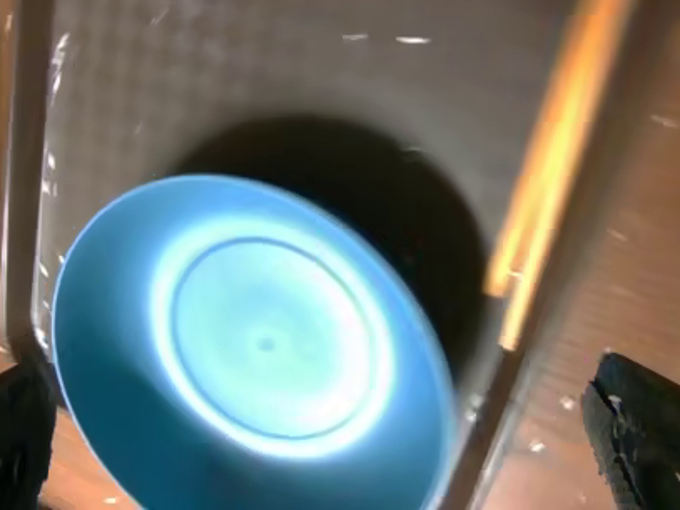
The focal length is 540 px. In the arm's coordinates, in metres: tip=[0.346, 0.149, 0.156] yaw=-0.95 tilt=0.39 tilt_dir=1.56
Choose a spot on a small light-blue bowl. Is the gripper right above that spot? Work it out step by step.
Small light-blue bowl: at (246, 353)
Where the gripper would land: (426, 213)
Offset right in the picture ≈ -0.095 m
Offset up in the picture ≈ -0.087 m
Picture right, in the arm's axes = (cos(yaw), sin(yaw)) = (cos(-0.95), sin(-0.95)) = (0.582, -0.813)
Picture up, in the arm's axes = (-sin(yaw), cos(yaw)) = (0.813, 0.582)
Move = offset right × picture right + offset up × picture up = -0.095 × (0.582, -0.813) + (-0.087) × (0.813, 0.582) = (-0.126, 0.027) m
New position = tip + move = (0.346, 0.149) + (-0.126, 0.027) = (0.220, 0.176) m
Distance to move = √((-0.126)² + 0.027²) = 0.129 m
Lined up (within 0.02 m)? 0.129 ≥ 0.02, so no
